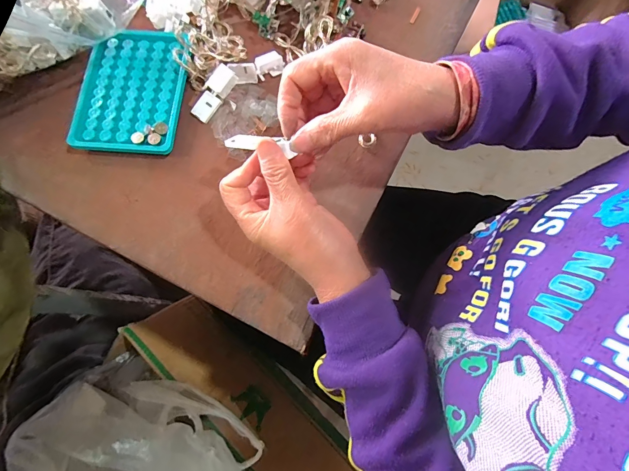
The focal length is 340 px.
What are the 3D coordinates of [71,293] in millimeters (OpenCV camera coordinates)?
(-372, 88, 516)

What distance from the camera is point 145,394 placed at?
17.02 inches

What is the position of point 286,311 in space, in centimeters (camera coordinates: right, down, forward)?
(-2.3, 6.5, 28.5)

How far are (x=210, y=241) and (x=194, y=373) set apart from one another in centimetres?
30.8

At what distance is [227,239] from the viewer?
0.30 metres

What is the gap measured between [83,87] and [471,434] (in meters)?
0.43

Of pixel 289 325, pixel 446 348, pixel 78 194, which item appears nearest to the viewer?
pixel 446 348

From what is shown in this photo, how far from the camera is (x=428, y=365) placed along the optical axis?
0.25 metres

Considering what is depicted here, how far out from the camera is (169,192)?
0.31 metres

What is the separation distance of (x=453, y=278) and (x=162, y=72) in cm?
34.7

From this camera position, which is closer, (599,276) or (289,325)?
(599,276)

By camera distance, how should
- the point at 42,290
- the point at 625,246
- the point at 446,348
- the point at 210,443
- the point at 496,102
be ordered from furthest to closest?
the point at 42,290 > the point at 210,443 > the point at 446,348 > the point at 496,102 > the point at 625,246

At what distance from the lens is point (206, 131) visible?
0.33 metres

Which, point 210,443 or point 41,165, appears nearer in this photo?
point 41,165

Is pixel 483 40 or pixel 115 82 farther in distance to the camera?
pixel 115 82

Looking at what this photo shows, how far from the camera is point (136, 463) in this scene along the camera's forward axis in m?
0.36

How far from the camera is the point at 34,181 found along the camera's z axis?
31.6cm

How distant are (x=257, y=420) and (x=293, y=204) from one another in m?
0.41

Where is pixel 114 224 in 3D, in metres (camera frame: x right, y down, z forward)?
(-0.179, -0.009, 0.302)

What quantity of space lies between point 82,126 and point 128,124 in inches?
1.63

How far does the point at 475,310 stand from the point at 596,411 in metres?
0.12

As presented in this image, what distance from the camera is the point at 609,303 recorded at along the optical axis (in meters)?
0.18

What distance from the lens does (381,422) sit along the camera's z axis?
23.6cm
